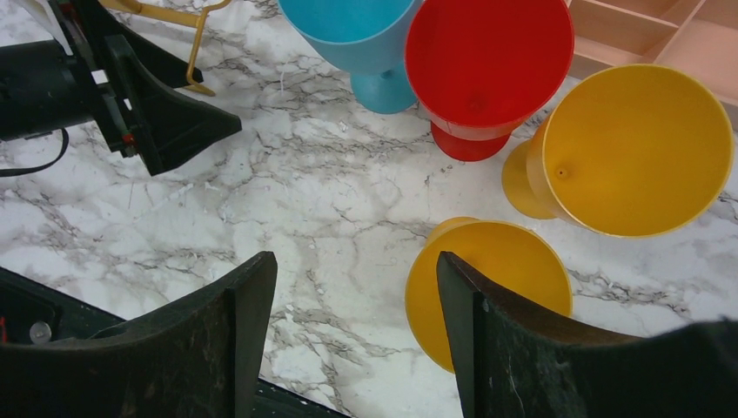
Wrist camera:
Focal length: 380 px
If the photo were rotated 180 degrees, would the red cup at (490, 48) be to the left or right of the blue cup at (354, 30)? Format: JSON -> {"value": "left"}
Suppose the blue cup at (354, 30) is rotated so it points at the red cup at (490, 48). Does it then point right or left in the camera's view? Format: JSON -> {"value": "right"}
